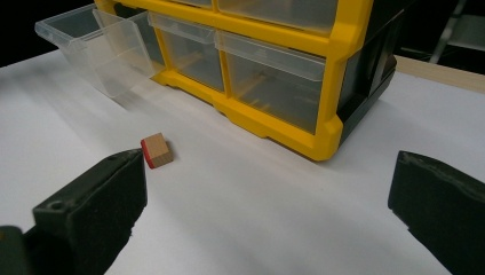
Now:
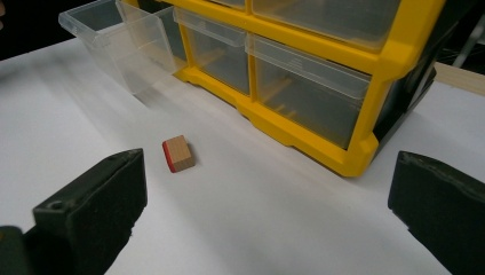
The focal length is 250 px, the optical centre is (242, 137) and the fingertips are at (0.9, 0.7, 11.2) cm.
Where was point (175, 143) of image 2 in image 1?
[153, 140]
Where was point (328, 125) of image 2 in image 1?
[298, 113]
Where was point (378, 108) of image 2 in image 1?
[337, 89]
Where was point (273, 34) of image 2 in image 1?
[240, 29]
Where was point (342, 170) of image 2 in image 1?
[313, 154]
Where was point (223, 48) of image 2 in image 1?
[200, 52]
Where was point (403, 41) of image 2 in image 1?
[347, 22]
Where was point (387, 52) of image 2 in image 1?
[335, 33]
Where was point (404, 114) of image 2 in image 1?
[367, 98]
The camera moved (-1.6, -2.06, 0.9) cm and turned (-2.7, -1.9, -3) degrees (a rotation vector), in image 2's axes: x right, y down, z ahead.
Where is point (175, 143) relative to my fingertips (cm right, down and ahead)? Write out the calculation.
Match in image 1: (153, 140)
Lens distortion: small
With the camera's turn undone = (153, 140) rotated by (2.7, 1.9, 3) degrees = (162, 124)
Disparity in y = 124 − 143 = -19 px
Pixels from centre = 124 − 137 = -13 px
Depth = (focal length × move down − pixels from centre × move ahead) / disparity = (250 × (-2.06) − (-13) × 0.9) / (-19) = (-515 − (-11.7)) / (-19) = -503.3 / (-19) = 26.5 cm
Right of the camera = (x − centre x) × depth / focal length = (175 − 242) × 26.5 / 250 = -7.1 cm
Down from the camera = (y − centre y) × depth / focal length = (143 − 137) × 26.5 / 250 = 0.6 cm
Offset = (right, down, depth) − fingertips = (-7.1, 0.6, 26.5) − (0.9, 0.7, 11.2) = (-8.0, -0.1, 15.3) cm
Between the fingers? no
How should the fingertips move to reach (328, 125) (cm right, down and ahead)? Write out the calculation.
Match in image 1: (298, 113)
Lens distortion: small
With the camera's turn undone = (298, 113) rotated by (2.7, 1.9, 3) degrees = (309, 104)
Disparity in y = 104 − 125 = -21 px
Pixels from centre = 104 − 137 = -33 px
Depth = (focal length × move down − pixels from centre × move ahead) / disparity = (250 × (-2.06) − (-33) × 0.9) / (-21) = (-515 − (-29.7)) / (-21) = -485.3 / (-21) = 23.1 cm
Right of the camera ≈ 8.1 cm
Down from the camera ≈ -1.1 cm
Offset = (right, down, depth) − fingertips = (8.1, -1.1, 23.1) − (0.9, 0.7, 11.2) = (7.2, -1.8, 11.9) cm
Between the fingers? no
